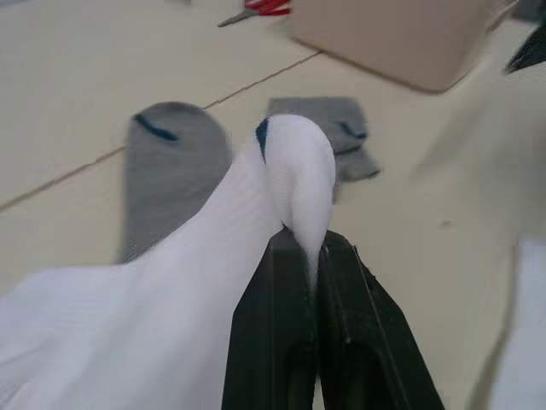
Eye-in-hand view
As seen in the photo, which lies farther from the camera: the surface at (115, 258) or the surface at (485, 381)? Tell me briefly.

The surface at (115, 258), I'd say.

What's the distance from my viewpoint to the surface at (323, 254)? Tell me briefly.

The depth is 7.4 cm.

Estimate the distance between the camera and the surface at (250, 197). Tell me briefly.

It's 12.0 cm away.

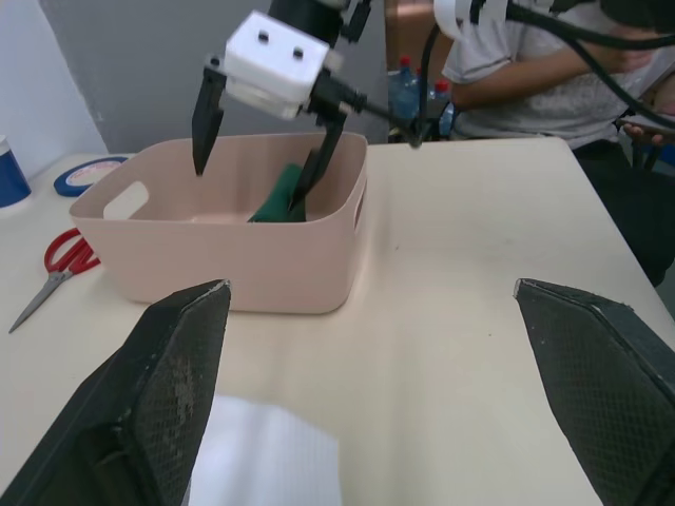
As seen in the photo, which lies farther from the camera: the dark green sock seen at (276, 195) or the seated person seen at (527, 63)? Tell me briefly.

The seated person, I'd say.

What's the distance from my viewpoint to the surface at (358, 378)? Tell me briefly.

The depth is 28.9 cm.

Estimate the distance between the camera and the surface at (295, 435). Tell me briefly.

It's 25.9 cm away.

